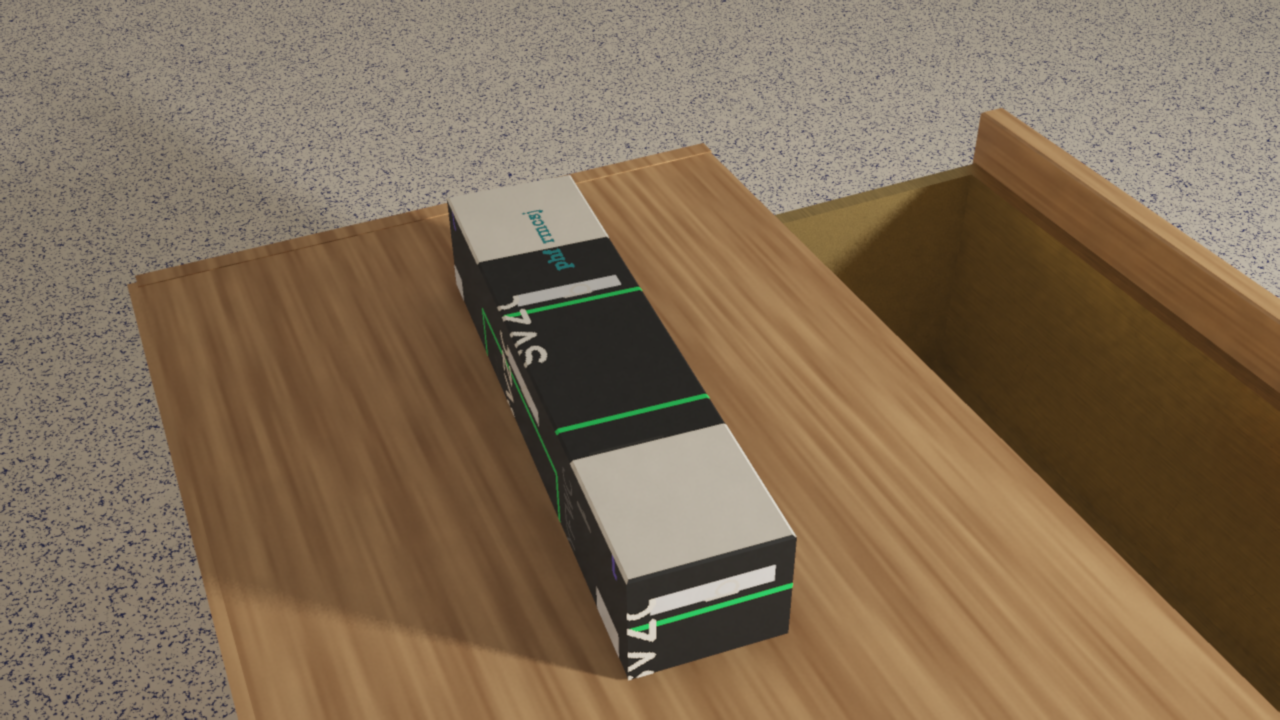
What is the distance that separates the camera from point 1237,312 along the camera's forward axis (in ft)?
1.617

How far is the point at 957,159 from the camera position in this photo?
115.7 centimetres

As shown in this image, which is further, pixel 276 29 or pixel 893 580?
pixel 276 29

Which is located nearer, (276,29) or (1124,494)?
(1124,494)

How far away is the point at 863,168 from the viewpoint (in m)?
1.146

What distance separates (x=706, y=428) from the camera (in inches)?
14.18

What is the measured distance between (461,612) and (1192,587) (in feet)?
1.101

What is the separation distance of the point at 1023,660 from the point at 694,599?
0.295 ft

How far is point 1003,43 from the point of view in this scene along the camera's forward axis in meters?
1.343

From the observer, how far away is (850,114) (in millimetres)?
1225

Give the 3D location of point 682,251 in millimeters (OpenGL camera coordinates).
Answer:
(16, 41, -498)

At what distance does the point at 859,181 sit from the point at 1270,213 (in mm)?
335

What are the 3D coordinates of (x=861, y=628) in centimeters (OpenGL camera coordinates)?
(5.9, -7.2, -35.3)

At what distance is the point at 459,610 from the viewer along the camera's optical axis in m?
0.359

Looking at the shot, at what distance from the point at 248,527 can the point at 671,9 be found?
1128 mm

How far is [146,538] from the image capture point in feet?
2.632

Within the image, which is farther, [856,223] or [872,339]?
[856,223]

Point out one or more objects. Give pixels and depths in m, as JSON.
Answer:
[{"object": "box", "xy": [621, 432], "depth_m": 0.359}]
